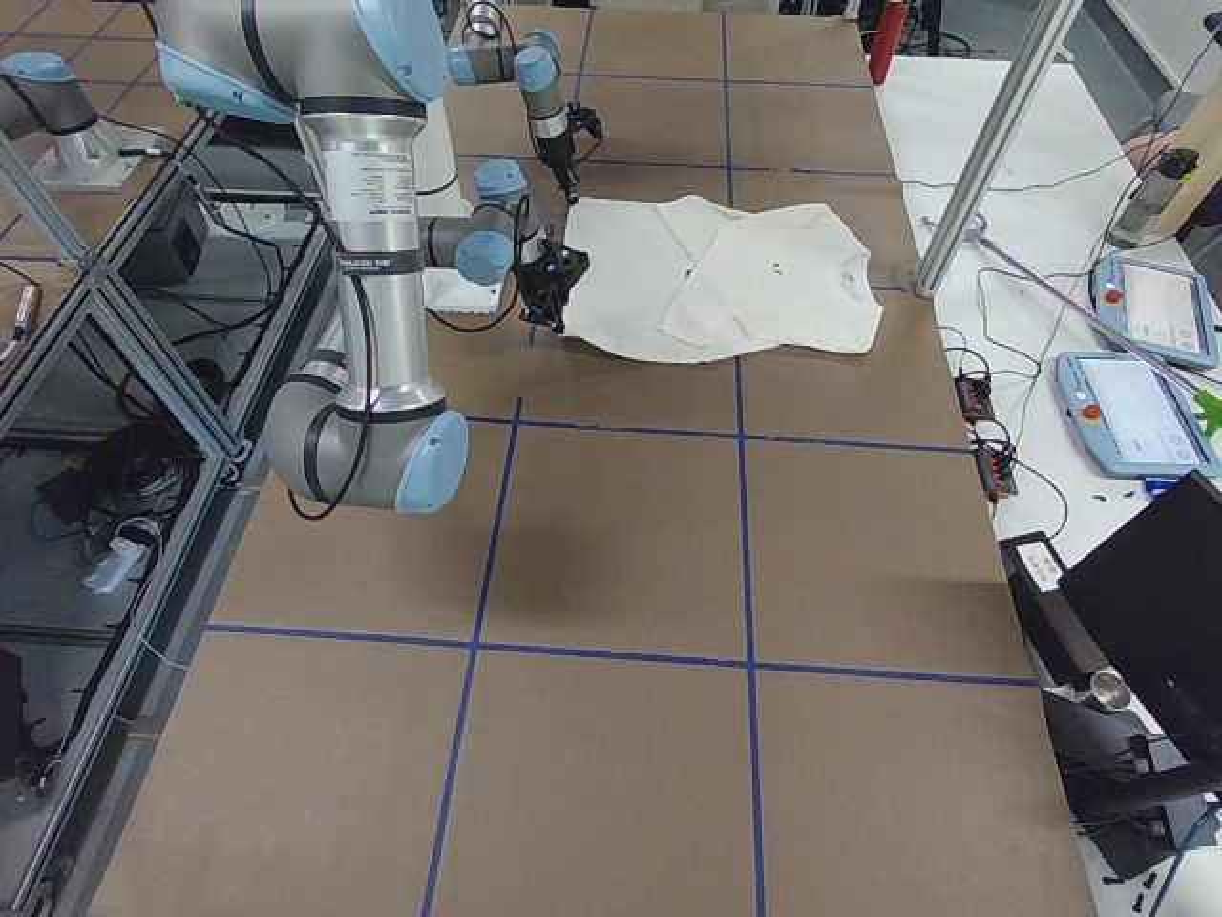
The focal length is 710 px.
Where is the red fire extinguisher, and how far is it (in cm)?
(883, 56), 206.7 cm
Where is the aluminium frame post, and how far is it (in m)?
(1047, 35), 1.024 m
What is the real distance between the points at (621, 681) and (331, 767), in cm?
40.0
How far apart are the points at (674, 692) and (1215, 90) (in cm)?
169.2
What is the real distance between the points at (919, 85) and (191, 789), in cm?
245.5
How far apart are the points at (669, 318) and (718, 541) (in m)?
0.490
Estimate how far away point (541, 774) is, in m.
0.925
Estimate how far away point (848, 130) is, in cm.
178.9
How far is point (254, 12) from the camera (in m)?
0.612
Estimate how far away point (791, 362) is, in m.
1.340
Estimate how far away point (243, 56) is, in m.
0.631
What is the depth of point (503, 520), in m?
1.141
